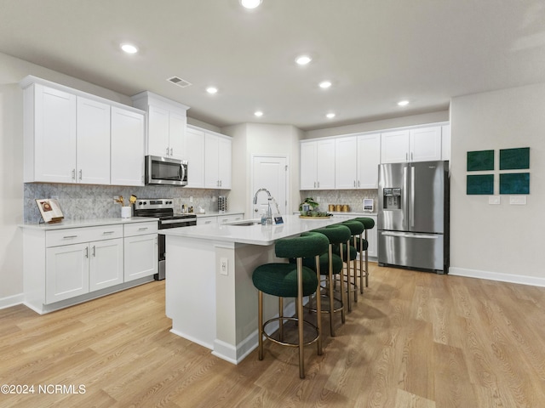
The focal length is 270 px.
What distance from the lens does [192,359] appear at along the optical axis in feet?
6.48

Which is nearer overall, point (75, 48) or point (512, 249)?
point (75, 48)

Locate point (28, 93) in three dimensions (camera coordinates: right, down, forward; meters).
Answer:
(-2.67, -1.21, 2.96)

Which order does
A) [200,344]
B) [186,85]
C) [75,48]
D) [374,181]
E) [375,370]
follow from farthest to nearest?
[374,181] > [186,85] > [75,48] > [200,344] > [375,370]

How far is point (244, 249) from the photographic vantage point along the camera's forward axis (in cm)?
202

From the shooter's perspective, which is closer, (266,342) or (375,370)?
(375,370)

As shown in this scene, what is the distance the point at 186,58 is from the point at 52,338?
2983 mm

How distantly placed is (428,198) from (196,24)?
3953 millimetres

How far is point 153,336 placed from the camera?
7.61ft

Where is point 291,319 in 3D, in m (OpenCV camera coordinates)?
(0.15, 0.88, 2.06)

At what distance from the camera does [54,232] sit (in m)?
2.77

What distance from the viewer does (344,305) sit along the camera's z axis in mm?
2676

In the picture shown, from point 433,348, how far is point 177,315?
209 cm

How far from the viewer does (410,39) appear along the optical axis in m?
2.64

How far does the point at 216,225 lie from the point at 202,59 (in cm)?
187

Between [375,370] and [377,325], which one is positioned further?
[377,325]

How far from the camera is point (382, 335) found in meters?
2.32

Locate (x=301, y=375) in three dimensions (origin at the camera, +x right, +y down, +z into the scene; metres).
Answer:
(0.19, 1.11, 1.75)

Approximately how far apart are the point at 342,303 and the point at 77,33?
3.52 meters

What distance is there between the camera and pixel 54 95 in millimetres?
3027

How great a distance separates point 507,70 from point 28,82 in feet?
18.0

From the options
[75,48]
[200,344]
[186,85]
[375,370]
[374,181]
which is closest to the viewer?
[375,370]

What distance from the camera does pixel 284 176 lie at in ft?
18.7
